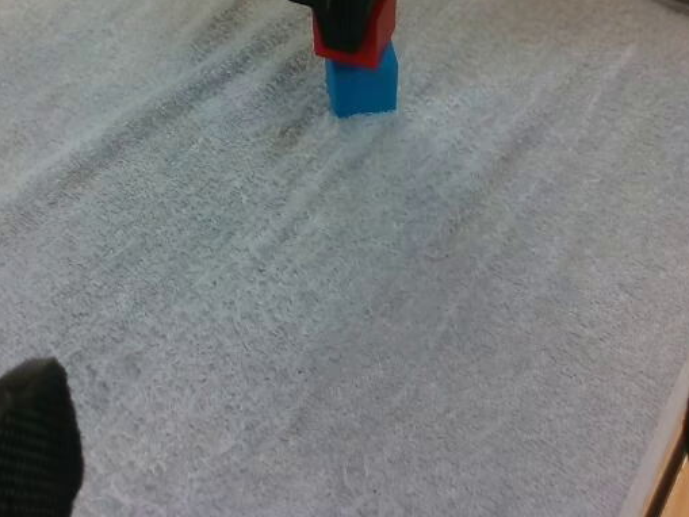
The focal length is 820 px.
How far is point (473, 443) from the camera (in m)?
0.35
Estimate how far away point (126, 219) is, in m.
0.42
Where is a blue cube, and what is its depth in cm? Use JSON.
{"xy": [359, 90], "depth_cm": 46.0}
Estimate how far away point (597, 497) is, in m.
0.33
